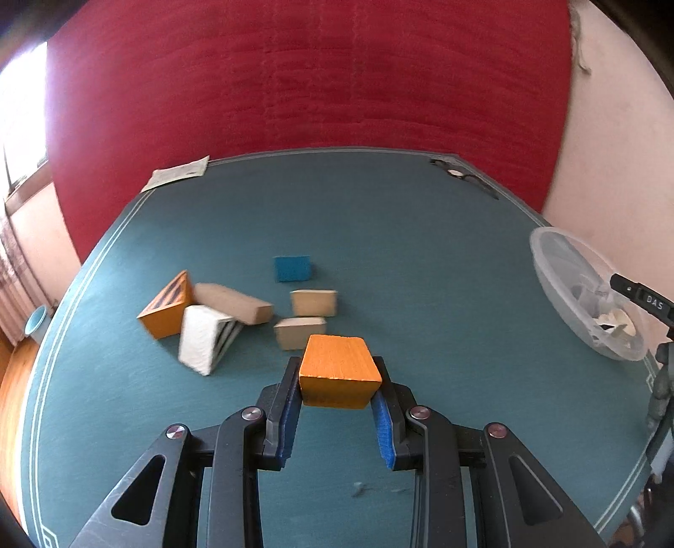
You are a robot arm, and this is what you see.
<question>What's the camera's distance to the white striped wedge at <207, 339>?</question>
<answer>15.1 cm.</answer>
<question>How much more depth does the blue block at <292, 268> have than the orange striped wedge at <167, 310>?</question>
<answer>5.4 cm.</answer>
<question>Give the 3D distance separating the orange block at <338, 374> and the green table at <421, 261>.</question>
<answer>18.4 cm.</answer>
<question>Could you estimate how far the orange block at <338, 374> is from the camera?</question>
<answer>9.0 cm.</answer>
